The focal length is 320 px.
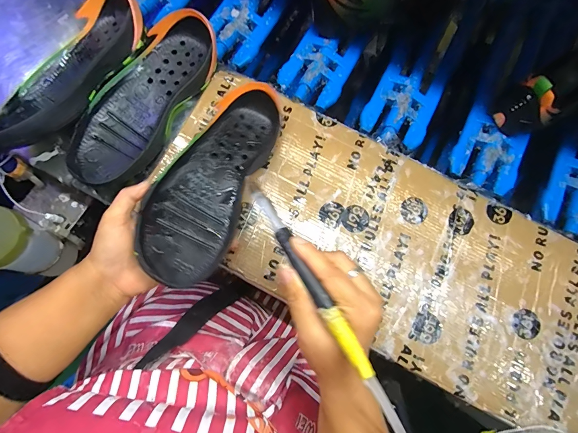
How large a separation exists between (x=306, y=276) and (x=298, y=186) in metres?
0.180

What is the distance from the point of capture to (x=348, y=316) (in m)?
0.225

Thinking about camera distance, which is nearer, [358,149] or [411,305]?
[411,305]

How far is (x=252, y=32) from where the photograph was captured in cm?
49.3

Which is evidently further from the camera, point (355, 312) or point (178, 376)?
point (178, 376)

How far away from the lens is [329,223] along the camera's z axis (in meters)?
0.390

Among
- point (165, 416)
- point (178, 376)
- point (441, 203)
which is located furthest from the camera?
point (441, 203)

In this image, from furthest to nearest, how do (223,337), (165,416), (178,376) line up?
(223,337), (178,376), (165,416)

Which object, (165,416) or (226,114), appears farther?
(226,114)

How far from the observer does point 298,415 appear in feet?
1.138

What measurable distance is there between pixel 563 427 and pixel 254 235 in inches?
15.96

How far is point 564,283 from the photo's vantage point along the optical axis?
384 millimetres

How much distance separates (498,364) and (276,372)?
0.822 feet

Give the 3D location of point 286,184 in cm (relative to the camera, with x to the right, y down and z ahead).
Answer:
(-0.2, -4.1, 40.1)

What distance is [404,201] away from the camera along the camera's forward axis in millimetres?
398

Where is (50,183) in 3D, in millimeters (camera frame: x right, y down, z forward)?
(-340, -47, 451)

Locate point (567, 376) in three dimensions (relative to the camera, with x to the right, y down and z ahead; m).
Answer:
(0.316, 0.182, 0.360)

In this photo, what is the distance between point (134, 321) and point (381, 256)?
320 mm

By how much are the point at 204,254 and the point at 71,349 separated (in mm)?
144

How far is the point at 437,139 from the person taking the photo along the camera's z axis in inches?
26.68

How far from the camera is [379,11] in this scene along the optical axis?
0.456 meters

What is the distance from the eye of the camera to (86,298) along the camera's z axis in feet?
0.955

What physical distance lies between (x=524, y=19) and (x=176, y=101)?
0.561 meters
